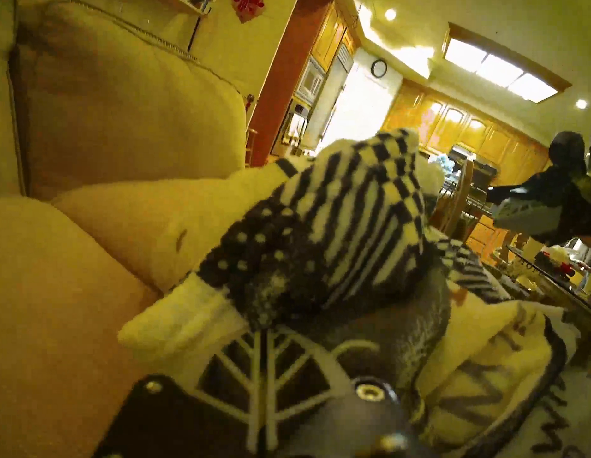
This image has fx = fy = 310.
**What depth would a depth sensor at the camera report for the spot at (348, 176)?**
Approx. 0.14 metres

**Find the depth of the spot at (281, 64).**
Approx. 3.42 metres

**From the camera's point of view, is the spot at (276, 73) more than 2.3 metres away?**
Yep

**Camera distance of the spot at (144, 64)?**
Approx. 0.49 metres

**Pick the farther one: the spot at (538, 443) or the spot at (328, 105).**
The spot at (328, 105)

